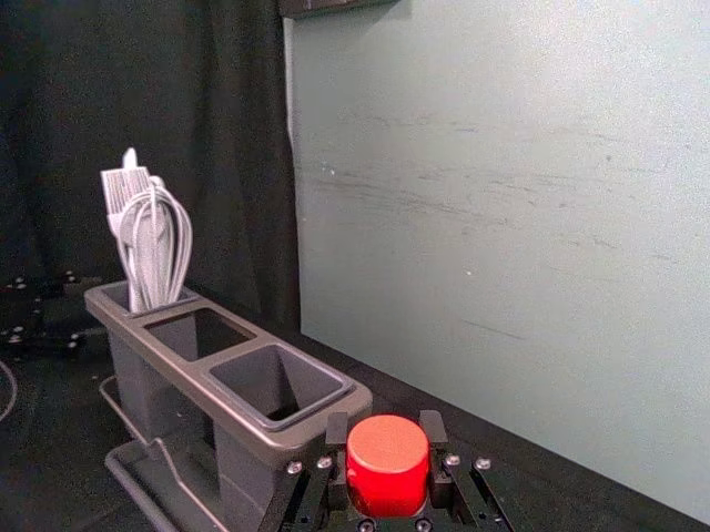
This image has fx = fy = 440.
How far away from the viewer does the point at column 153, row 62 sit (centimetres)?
80.7

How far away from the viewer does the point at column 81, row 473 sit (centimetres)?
36.1

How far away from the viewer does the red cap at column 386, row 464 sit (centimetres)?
13.1

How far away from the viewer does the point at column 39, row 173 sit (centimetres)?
75.1

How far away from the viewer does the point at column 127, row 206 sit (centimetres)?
28.1

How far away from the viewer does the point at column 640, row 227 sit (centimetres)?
57.4

